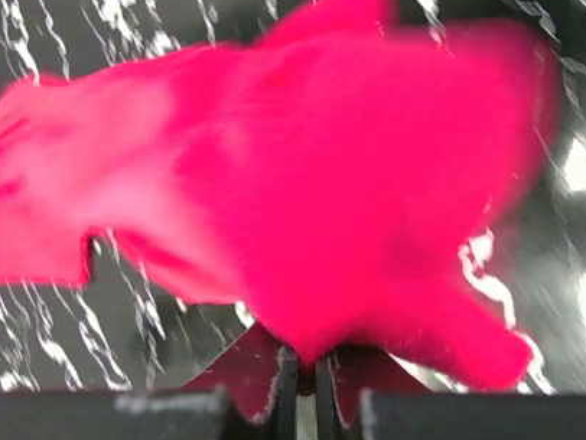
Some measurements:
**In this picture, how far from the camera is the spot at <108, 58>? Use millimeters. A rough figure will do.**
Close to 433 millimetres.

**In this picture, how far from the camera is the spot at <582, 192>? Use millimeters. A rough figure will do.**
Close to 315 millimetres.

**In this picture, how far from the camera is the spot at <77, 371>? Use millimeters. A rough figure will do.**
Close to 515 millimetres.

**In this picture, how far from the camera is the spot at <126, 36>? Use millimeters. A rough figure will do.**
Close to 423 millimetres.

**In this picture, how far from the camera is the spot at <127, 325>? Use millimeters. A rough figure will do.**
Close to 478 millimetres.

**In this picture, how far from the camera is the spot at <28, 32>? Use millimeters. A rough figure will do.**
Close to 461 millimetres.

**Under 600 millimetres from the camera, the spot at <560, 355>? True or false?**
True

**Work out how far the spot at <582, 192> is from the spot at <127, 325>. Use millimeters. A rough figure will do.**
~360 millimetres

